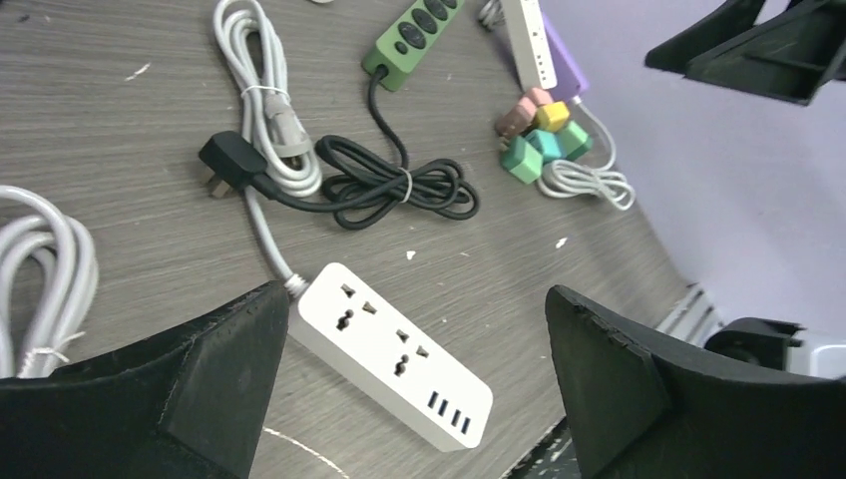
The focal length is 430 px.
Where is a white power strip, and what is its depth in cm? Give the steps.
Pixel: (347, 324)
Opposite edges: (305, 291), (482, 433)
Span in pixels = sqrt((482 - 305)^2 + (433 - 291)^2) = 227 px
Real span: about 15.8 cm
Depth = focal length * real span / span in pixels = 430 * 15.8 / 227 = 29.9 cm
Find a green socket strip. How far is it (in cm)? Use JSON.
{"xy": [403, 44], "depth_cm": 44.8}
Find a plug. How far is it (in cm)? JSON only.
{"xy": [236, 164], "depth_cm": 26.6}
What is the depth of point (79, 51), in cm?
27.9
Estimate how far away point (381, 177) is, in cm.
35.7
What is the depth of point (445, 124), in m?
0.485
